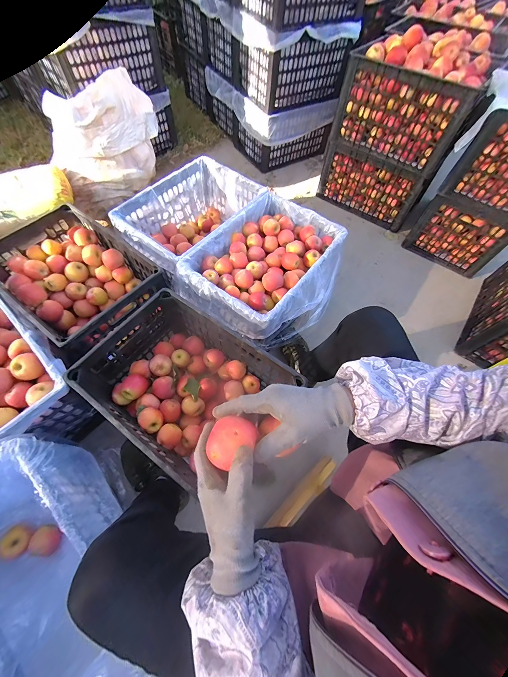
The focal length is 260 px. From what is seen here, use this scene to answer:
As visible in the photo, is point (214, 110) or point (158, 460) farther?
point (214, 110)

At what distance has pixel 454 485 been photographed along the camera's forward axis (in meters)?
0.232

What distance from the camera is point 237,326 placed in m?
0.800

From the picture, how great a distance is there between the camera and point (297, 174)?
5.349 feet

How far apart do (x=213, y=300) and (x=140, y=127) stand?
3.005ft

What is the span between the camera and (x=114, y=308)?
0.720 m

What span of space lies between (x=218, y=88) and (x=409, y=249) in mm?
1516

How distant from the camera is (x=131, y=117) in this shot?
41.89 inches

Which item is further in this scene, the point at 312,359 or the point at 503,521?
the point at 312,359

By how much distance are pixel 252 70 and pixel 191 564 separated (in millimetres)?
1893

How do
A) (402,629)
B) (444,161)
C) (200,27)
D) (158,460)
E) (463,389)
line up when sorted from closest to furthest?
(402,629) → (463,389) → (158,460) → (444,161) → (200,27)

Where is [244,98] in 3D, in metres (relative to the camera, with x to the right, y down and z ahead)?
(-0.049, -1.293, 1.377)

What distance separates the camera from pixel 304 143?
1550 millimetres

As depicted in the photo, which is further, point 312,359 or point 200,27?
point 200,27

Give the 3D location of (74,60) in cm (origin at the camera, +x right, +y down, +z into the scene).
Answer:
(-77.1, -119.3, 109.9)

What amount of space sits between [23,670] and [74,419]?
474mm

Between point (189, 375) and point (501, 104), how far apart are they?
133.1cm

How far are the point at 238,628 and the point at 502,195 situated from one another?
1398mm

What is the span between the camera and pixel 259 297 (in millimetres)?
750

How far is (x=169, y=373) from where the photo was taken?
2.555 feet

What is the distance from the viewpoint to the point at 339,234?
88.9 centimetres

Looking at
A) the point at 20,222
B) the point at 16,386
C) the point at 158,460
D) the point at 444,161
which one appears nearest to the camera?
the point at 158,460

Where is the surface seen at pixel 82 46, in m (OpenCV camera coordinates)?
(-0.733, -1.253, 1.096)
